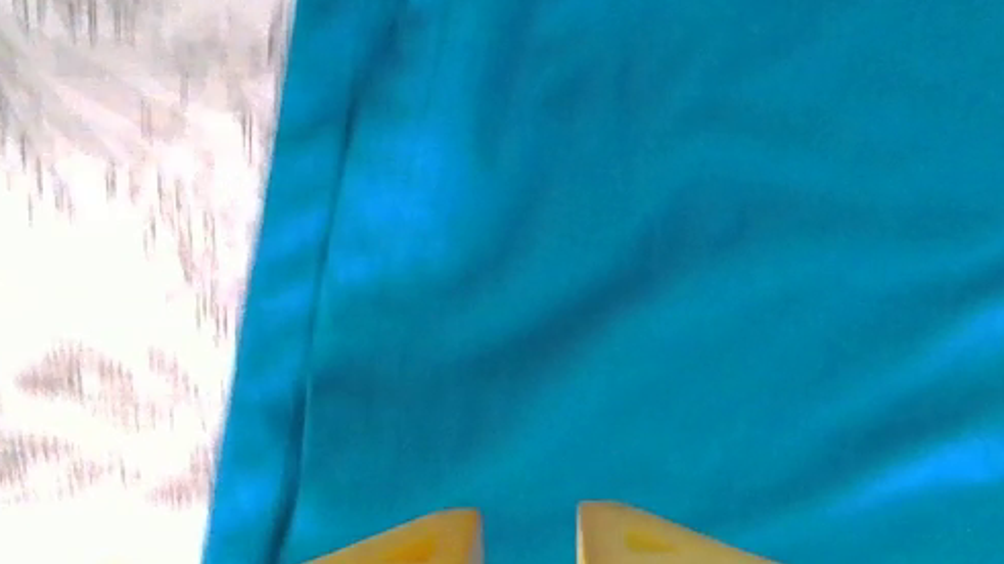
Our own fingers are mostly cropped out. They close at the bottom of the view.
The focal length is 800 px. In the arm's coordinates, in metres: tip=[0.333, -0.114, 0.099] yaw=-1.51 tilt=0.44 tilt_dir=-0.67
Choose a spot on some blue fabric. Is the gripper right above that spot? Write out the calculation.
Blue fabric: pixel (716, 182)
Where the gripper would land: (413, 371)
Error right in the image: about 0.071 m
Error up in the image: about 0.039 m
Image right, in the arm's axes = (cos(yaw), sin(yaw)) = (cos(-1.51), sin(-1.51)) = (0.061, -0.998)
Image up, in the arm's axes = (-sin(yaw), cos(yaw)) = (0.998, 0.061)
Move = error right * image right + error up * image up = 0.071 * (0.061, -0.998) + 0.039 * (0.998, 0.061) = (0.043, -0.068) m
Goal = tip + move = (0.333, -0.114) + (0.043, -0.068) = (0.376, -0.182) m
Length of the move = sqrt(0.043^2 + (-0.068)^2) = 0.080 m
Lined up (within 0.02 m)? 0.080 >= 0.02, so no
